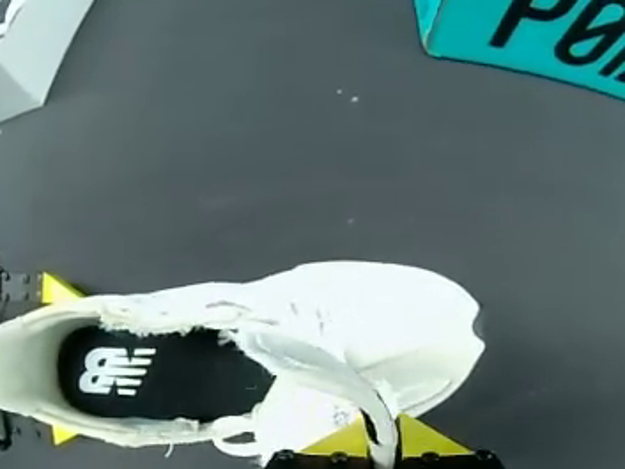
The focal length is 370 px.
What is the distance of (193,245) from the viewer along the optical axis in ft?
0.850

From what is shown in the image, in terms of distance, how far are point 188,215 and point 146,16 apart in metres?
0.247

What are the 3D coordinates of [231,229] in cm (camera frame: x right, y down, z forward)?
(-5.7, -0.5, 26.0)

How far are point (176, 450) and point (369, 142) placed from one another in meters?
0.265

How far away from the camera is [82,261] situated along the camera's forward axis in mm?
263

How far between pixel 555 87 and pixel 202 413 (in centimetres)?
39.2

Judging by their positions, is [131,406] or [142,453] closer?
[131,406]

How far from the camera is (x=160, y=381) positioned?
8.03 inches

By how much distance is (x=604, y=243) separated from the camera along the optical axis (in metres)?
0.243

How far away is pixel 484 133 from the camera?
27.0 centimetres

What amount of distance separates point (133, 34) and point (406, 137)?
11.79 inches

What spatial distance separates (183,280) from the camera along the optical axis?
0.254 metres

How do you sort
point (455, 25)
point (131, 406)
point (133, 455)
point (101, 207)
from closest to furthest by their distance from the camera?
point (131, 406) → point (133, 455) → point (455, 25) → point (101, 207)

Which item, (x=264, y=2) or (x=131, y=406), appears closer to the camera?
(x=131, y=406)

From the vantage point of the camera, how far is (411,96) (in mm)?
281

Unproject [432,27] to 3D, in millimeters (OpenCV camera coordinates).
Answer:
(87, -170, 258)

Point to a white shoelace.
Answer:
(370,407)

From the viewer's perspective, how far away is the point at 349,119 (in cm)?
27.7

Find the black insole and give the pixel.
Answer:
[144, 377]

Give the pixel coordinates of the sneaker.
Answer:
[333,342]
